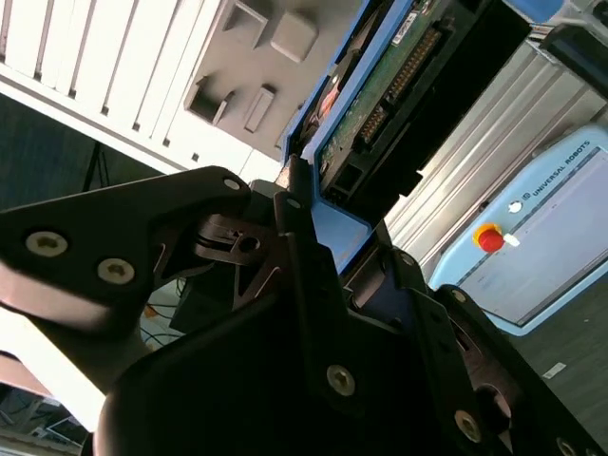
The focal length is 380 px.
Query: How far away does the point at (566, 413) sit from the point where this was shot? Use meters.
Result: Roughly 0.093m
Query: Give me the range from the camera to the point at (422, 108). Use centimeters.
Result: Roughly 12.2cm
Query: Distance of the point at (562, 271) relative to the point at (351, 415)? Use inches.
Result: Roughly 23.3in
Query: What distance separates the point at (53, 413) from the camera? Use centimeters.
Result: Roughly 195.2cm
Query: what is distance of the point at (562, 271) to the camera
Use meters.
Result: Roughly 0.530m
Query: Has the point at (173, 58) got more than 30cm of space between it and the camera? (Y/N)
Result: Y
